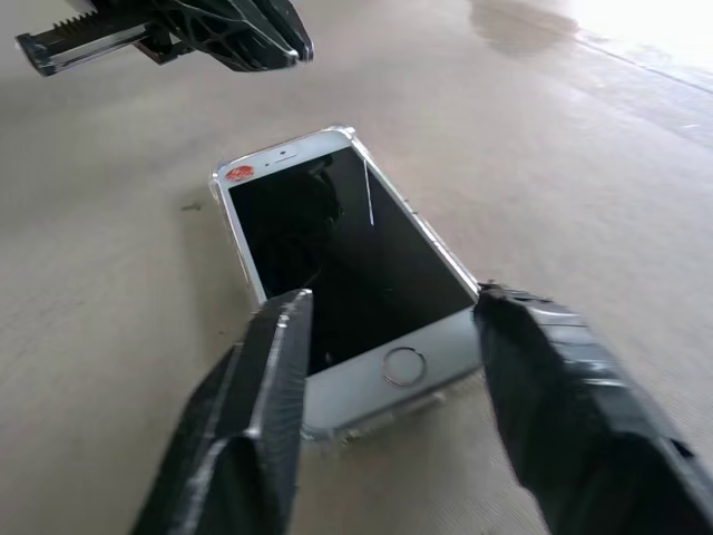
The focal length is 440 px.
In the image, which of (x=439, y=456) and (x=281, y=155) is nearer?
(x=439, y=456)

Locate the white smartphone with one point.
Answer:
(341, 261)

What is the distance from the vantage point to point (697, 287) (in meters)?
0.110

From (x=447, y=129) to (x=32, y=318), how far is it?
15.7 centimetres

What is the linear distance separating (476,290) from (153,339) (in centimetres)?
8.8

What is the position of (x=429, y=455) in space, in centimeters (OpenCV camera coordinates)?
(1.6, 3.9, 9.0)

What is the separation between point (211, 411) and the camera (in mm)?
62

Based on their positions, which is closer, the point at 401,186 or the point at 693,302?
the point at 693,302

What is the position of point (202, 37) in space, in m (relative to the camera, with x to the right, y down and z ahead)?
(-0.049, -0.076, 0.144)

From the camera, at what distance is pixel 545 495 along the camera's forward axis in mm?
71

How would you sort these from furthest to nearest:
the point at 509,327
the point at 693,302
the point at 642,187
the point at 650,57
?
the point at 650,57, the point at 642,187, the point at 693,302, the point at 509,327

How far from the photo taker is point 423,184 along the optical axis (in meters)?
0.152

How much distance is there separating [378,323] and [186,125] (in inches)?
5.69

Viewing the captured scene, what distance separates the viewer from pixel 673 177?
13.8 centimetres

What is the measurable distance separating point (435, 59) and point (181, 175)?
13.3cm

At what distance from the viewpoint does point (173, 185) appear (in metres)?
0.170

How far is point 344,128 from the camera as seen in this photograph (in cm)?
16.7

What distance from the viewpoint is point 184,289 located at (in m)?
0.133
